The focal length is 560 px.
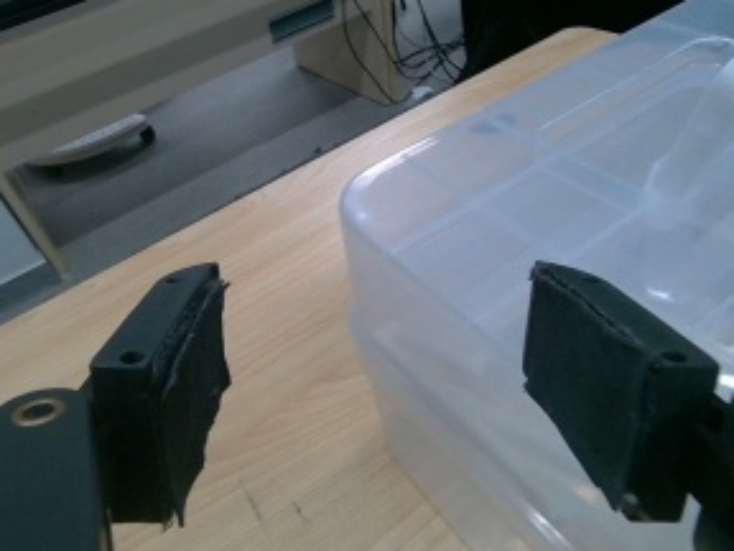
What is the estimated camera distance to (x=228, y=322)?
42.4 centimetres

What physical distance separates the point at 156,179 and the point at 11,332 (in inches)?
53.67

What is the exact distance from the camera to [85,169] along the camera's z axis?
1804 mm

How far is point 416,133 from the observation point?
0.59 m

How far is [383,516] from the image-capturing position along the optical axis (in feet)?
1.01

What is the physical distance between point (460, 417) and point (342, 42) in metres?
1.82

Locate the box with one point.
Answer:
(646, 220)

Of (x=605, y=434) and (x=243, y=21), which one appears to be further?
(x=243, y=21)

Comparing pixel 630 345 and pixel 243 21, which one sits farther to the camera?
pixel 243 21

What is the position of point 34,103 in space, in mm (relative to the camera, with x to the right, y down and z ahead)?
(-762, -395, 1196)

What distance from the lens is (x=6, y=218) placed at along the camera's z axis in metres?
1.25

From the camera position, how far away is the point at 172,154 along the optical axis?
180.5 centimetres

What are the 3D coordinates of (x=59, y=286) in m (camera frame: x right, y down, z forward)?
(-0.813, 0.030, 1.396)

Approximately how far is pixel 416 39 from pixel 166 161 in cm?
96.4

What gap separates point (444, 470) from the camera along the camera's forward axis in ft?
0.87

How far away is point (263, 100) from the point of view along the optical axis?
1996 mm

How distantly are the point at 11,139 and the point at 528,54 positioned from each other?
1.14 m

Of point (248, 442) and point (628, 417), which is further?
point (248, 442)
